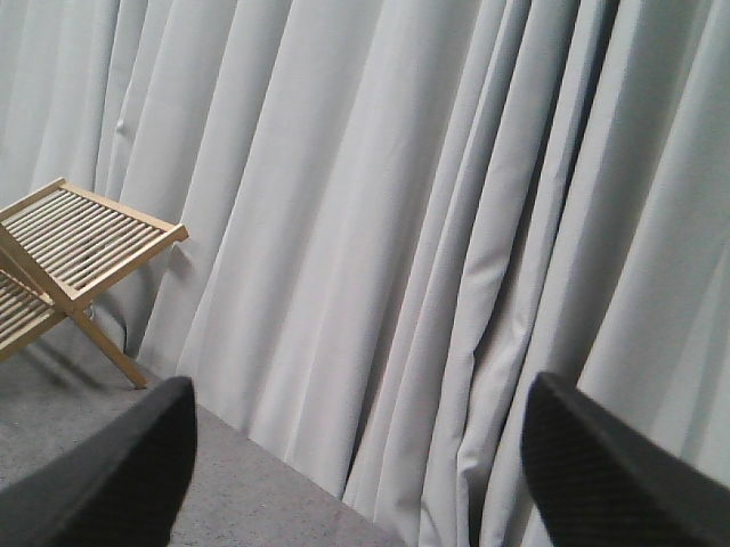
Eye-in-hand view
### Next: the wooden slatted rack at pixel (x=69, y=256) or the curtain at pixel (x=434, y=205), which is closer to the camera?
curtain

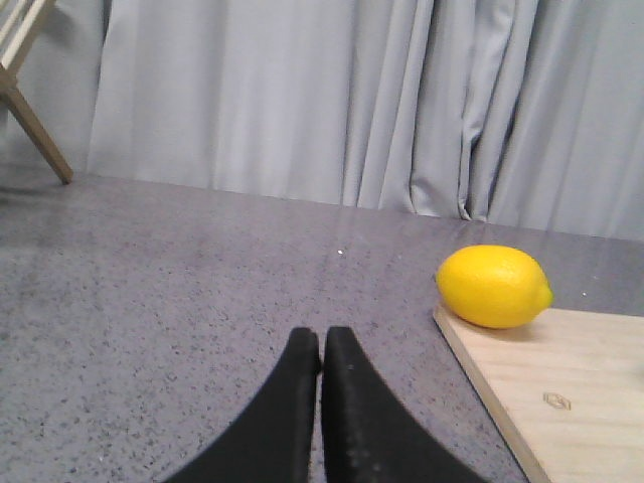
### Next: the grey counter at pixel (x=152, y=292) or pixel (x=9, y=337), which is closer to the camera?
pixel (x=9, y=337)

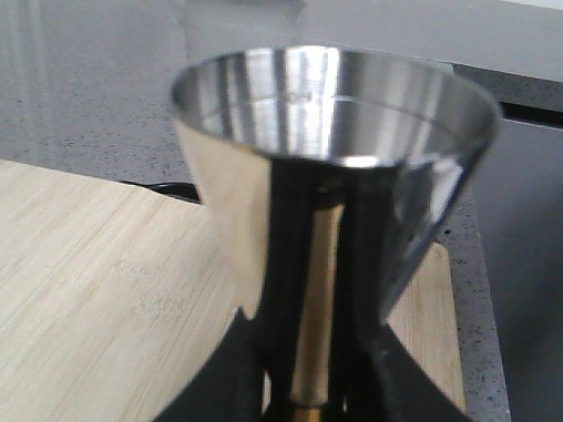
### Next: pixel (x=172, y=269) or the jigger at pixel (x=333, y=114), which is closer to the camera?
jigger at pixel (x=333, y=114)

